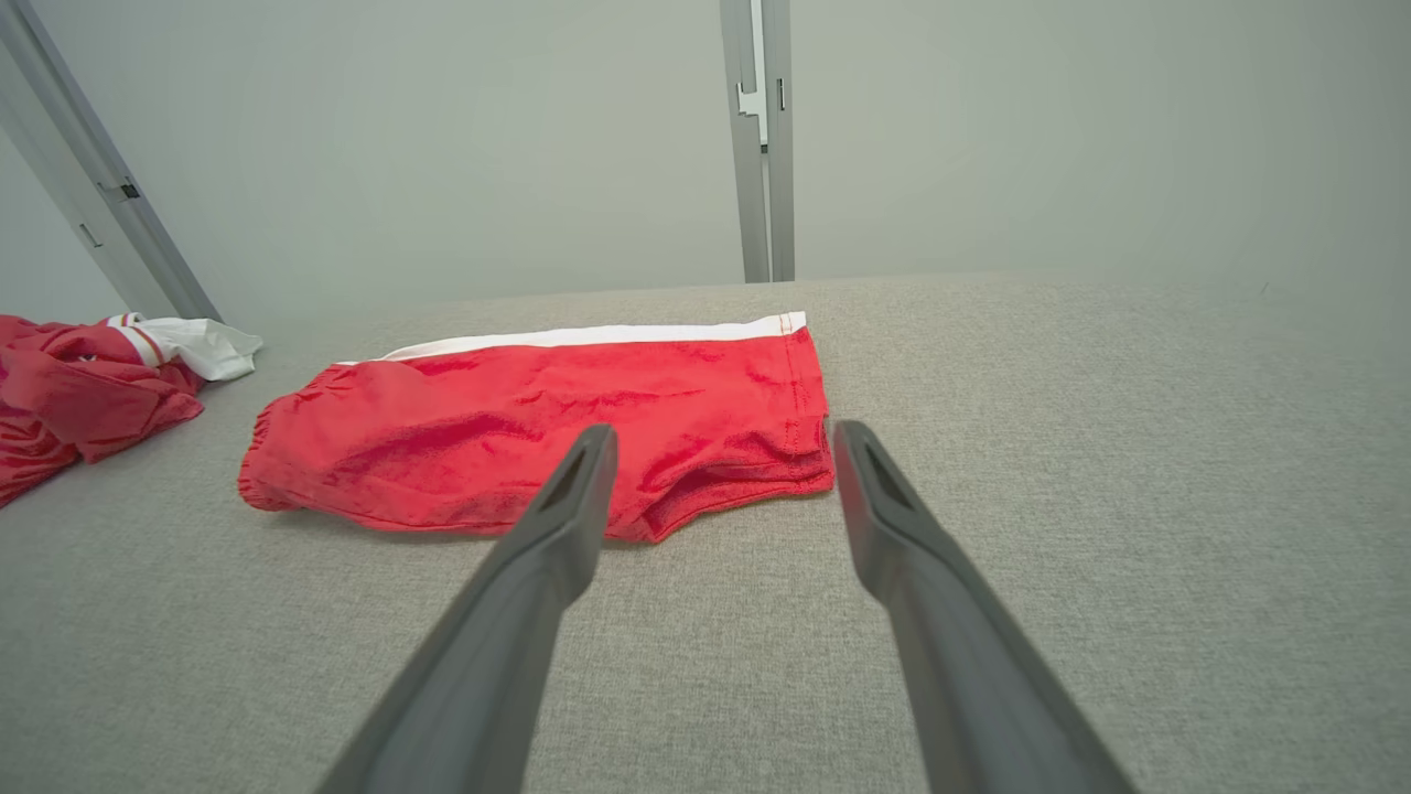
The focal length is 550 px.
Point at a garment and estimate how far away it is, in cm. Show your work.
Location: (530, 431)
Edge pixels: (242, 462), (825, 420)
Apparent size = √((825 − 242)² + (462 − 420)²) = 585 px
Actual size ≈ 29.6 cm
Distance = focal length × actual size ÷ apparent size = 550 × 29.6 ÷ 585 = 27.8 cm
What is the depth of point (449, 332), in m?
0.48
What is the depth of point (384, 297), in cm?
91.2
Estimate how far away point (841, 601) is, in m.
0.22
